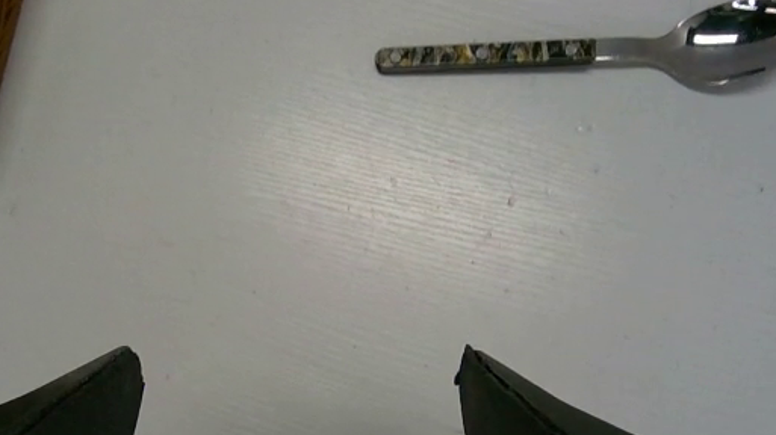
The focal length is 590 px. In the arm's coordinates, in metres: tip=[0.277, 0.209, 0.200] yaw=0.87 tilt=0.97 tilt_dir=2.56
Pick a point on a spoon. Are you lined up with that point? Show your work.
Spoon: pixel (741, 38)
Going straight down, the gripper lands at: (366, 350)
Error right in the picture ~ 0.186 m
Error up in the picture ~ 0.156 m
Picture right, in the arm's axes = (cos(yaw), sin(yaw)) = (cos(0.87), sin(0.87)) = (0.645, 0.764)
Picture up, in the arm's axes = (-sin(yaw), cos(yaw)) = (-0.764, 0.645)
Move = error right * picture right + error up * picture up = 0.186 * (0.645, 0.764) + 0.156 * (-0.764, 0.645) = (0.001, 0.243) m
Goal = tip + move = (0.277, 0.209) + (0.001, 0.243) = (0.278, 0.452) m
Length of the move = sqrt(0.001**2 + 0.243**2) = 0.243 m
Lined up (within 0.02 m)? 0.243 >= 0.02, so no
